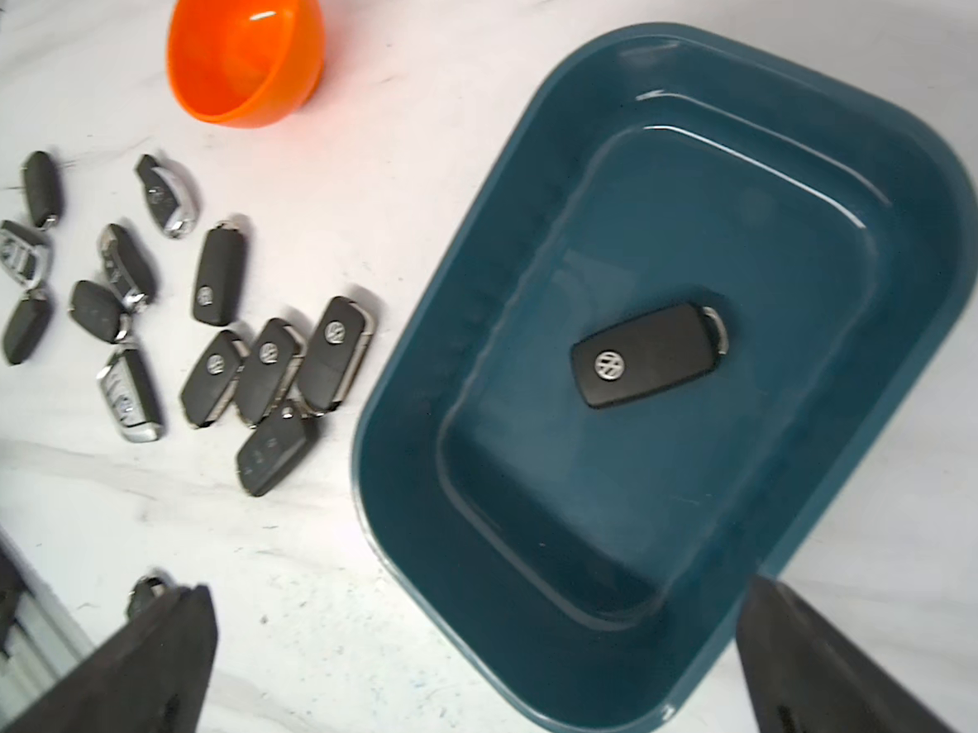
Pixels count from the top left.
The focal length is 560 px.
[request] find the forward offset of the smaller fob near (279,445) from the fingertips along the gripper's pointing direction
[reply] That'd be 20.9 centimeters.
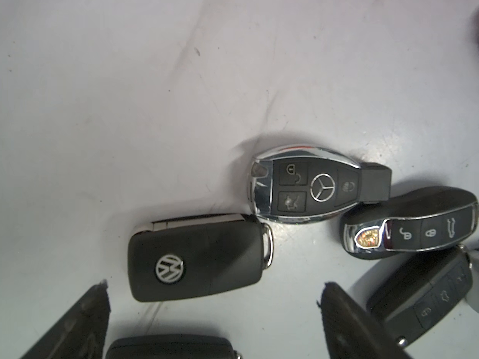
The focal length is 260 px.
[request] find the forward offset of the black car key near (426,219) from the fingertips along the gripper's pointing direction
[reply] That'd be 4.1 centimeters.
